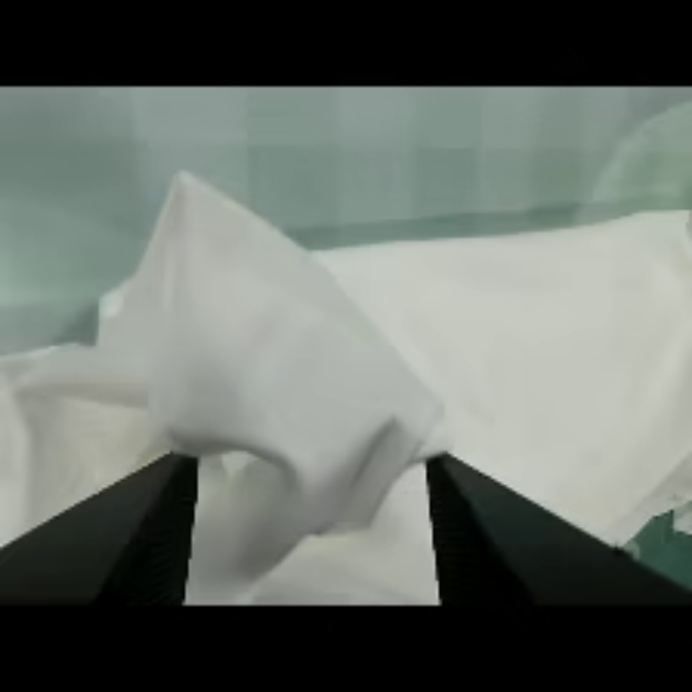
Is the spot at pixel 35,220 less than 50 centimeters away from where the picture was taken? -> Yes.
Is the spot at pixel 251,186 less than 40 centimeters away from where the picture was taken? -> Yes.
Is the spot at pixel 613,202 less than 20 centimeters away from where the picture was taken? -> No.
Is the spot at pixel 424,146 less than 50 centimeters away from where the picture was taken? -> Yes.
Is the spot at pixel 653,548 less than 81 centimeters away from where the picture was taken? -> Yes.
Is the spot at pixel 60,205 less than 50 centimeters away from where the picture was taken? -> Yes.
